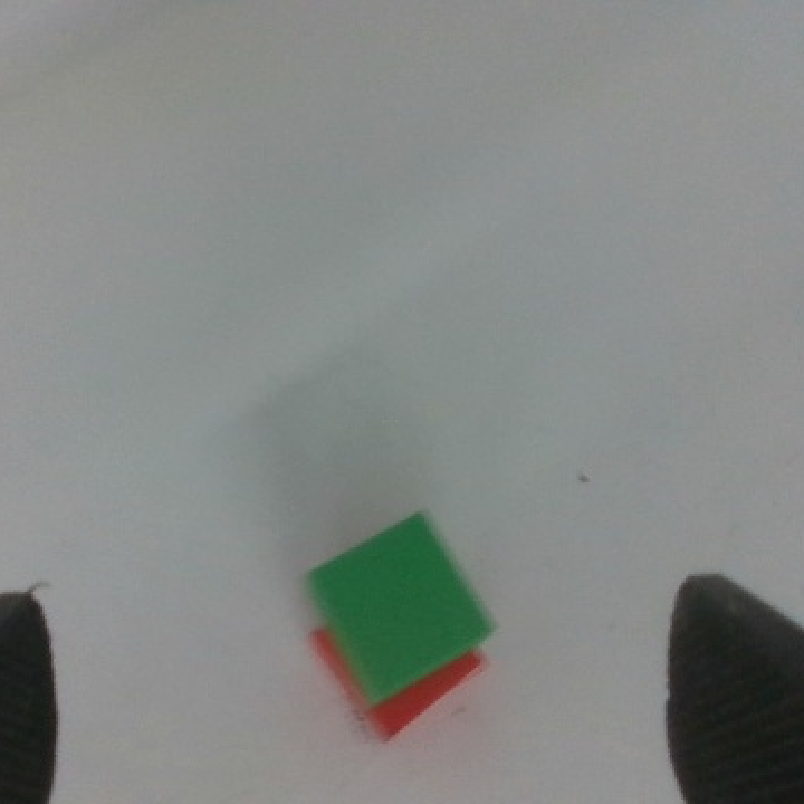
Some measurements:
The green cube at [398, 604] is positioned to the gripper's right.
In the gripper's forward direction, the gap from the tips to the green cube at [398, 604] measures 20.5 cm.
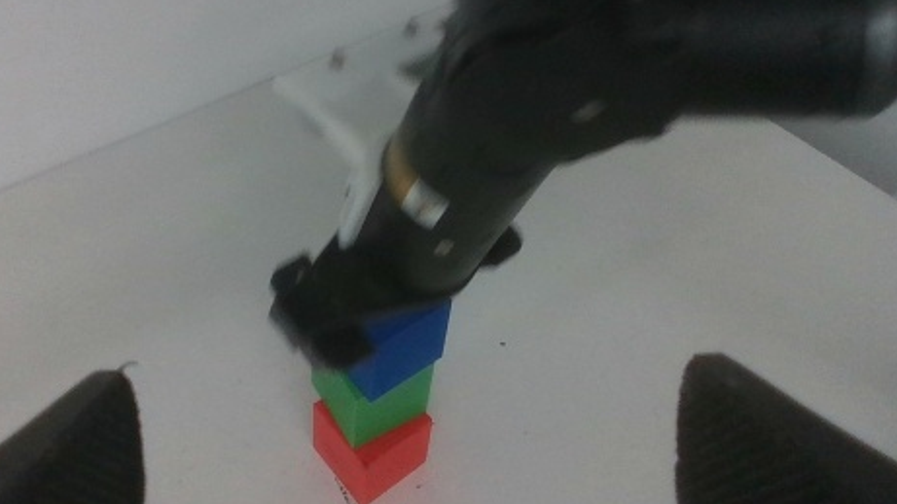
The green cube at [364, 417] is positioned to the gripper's left.
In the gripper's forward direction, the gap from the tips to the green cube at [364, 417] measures 29.8 cm.
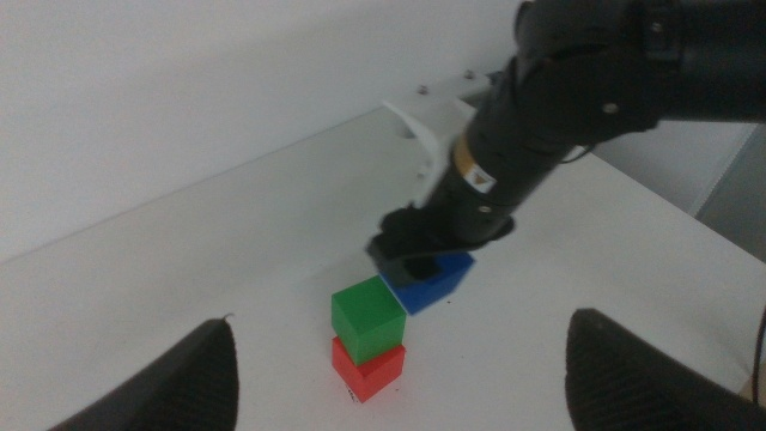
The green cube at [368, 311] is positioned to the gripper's left.
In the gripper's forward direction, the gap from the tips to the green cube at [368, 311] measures 30.9 cm.
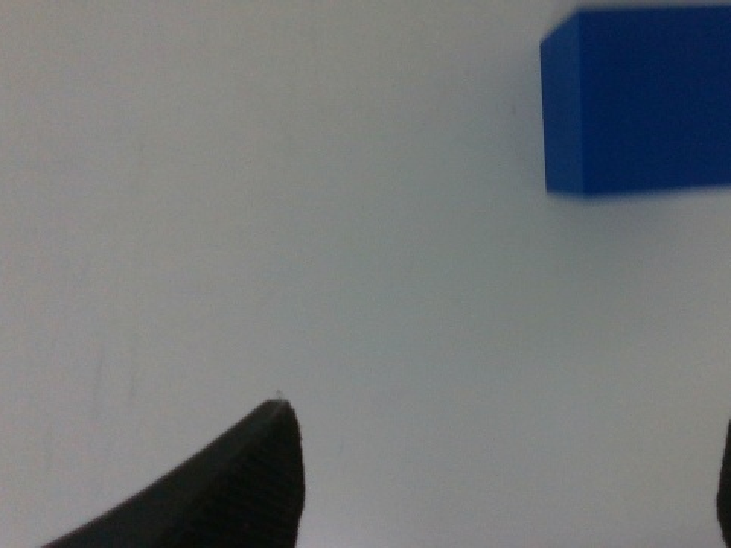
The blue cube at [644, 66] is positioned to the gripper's right.
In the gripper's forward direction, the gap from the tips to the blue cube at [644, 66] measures 10.1 cm.
